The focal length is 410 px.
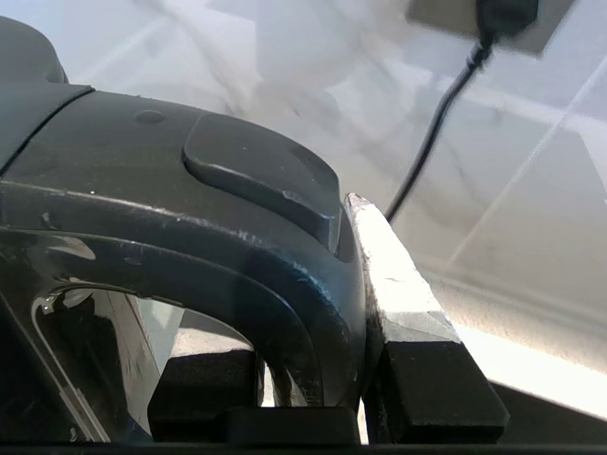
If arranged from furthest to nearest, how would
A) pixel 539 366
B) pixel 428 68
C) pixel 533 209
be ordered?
pixel 539 366
pixel 533 209
pixel 428 68

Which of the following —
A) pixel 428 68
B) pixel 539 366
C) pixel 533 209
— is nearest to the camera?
pixel 428 68

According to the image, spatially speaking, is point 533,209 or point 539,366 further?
point 539,366

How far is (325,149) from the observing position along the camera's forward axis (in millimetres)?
364

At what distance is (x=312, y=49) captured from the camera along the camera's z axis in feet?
1.020

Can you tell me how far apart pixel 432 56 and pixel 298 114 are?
0.110 meters

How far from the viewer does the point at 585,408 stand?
1.379 feet

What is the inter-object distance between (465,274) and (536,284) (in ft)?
0.216

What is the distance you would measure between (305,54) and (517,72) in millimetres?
148

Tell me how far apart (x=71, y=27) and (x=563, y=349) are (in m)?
0.561

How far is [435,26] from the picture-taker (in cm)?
28.3

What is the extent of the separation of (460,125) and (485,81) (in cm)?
3.6

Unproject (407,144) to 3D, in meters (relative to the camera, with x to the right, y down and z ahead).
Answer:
(0.084, -0.068, 0.346)

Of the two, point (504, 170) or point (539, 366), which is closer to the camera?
point (504, 170)

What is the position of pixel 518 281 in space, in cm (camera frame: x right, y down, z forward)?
(20.9, 5.3, 42.0)

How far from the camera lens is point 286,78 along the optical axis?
328 millimetres

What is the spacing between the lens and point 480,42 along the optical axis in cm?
28.2

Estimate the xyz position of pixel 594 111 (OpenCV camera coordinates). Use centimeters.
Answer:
(20.2, -8.1, 30.5)

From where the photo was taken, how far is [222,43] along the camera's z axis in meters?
0.319

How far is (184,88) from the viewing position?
35.1 cm

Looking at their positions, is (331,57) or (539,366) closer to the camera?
(331,57)

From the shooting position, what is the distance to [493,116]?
31.9 cm

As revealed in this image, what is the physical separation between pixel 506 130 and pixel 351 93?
0.119 metres
